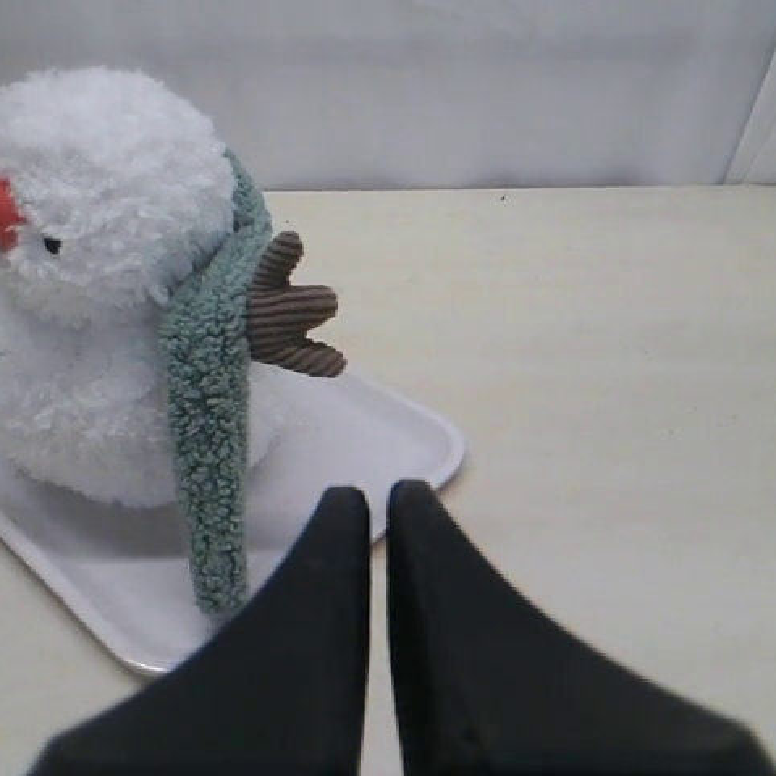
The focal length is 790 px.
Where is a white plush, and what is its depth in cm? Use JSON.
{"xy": [115, 168], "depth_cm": 27.7}
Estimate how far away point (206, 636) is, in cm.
32.0
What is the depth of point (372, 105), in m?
0.670
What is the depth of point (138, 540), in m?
0.360
